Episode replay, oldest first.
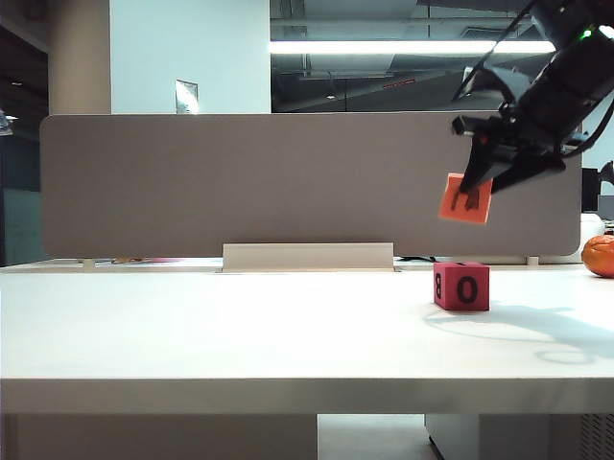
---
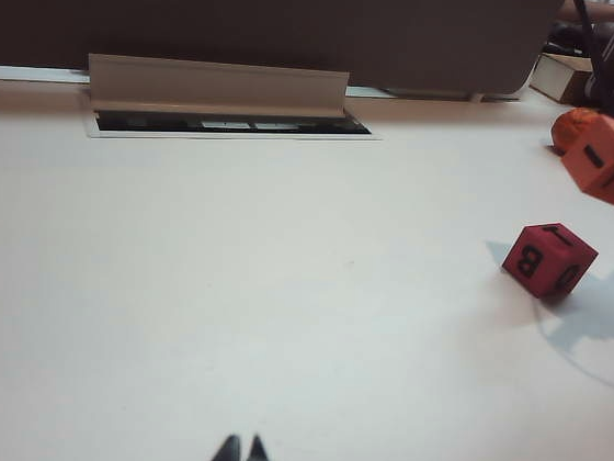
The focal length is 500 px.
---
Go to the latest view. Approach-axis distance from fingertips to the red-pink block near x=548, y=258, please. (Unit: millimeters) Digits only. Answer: 343
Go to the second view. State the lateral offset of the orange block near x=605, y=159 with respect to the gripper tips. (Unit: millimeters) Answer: right by 262
